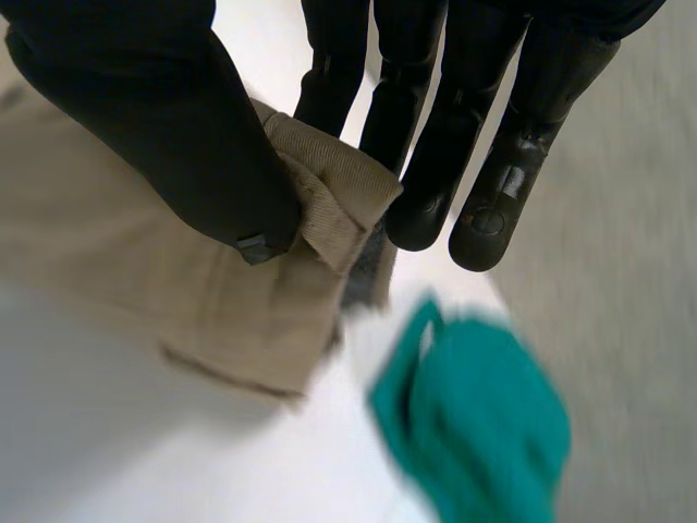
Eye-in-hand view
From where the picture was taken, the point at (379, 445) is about 0.272 meters away.
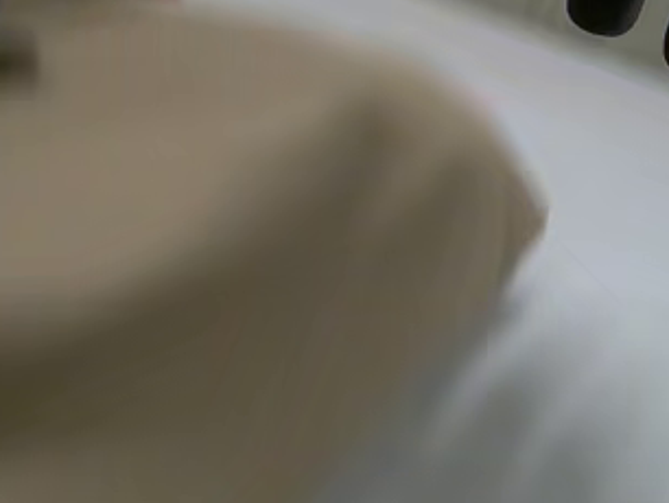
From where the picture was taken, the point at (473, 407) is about 0.244 meters away.
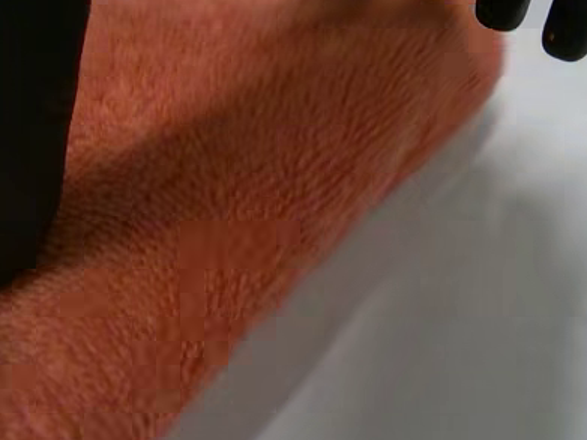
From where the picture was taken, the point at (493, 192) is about 0.195 meters away.
